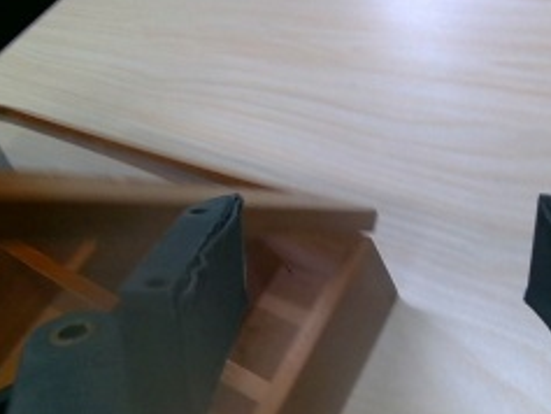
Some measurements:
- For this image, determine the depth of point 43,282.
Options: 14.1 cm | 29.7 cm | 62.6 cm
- 29.7 cm
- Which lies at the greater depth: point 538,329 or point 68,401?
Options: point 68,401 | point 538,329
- point 538,329
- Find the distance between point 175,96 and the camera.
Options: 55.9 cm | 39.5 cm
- 39.5 cm
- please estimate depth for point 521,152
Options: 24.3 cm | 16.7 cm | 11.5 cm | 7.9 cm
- 24.3 cm
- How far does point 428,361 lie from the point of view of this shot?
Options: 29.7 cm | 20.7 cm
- 20.7 cm
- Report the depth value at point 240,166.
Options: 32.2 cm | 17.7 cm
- 32.2 cm
